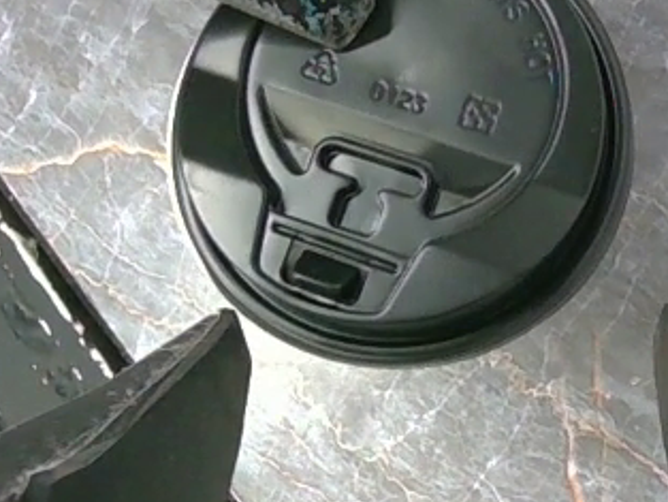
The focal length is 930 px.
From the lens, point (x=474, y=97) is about 167 mm away.
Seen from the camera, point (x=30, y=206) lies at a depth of 333 mm.
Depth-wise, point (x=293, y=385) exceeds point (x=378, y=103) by 125 mm.
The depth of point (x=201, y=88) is 181 mm.
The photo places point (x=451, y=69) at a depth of 169 mm.
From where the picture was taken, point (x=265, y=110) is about 177 mm away.
